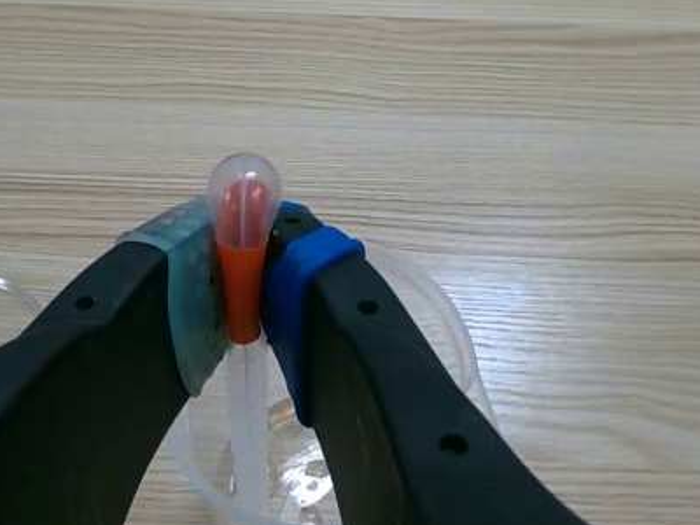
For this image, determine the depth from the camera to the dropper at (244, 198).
About 4.2 inches.

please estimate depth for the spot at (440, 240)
About 11.7 inches.

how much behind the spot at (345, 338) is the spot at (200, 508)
About 5.9 inches.

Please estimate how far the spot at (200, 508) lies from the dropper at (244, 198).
About 6.3 inches.

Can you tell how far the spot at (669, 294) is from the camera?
About 11.4 inches.

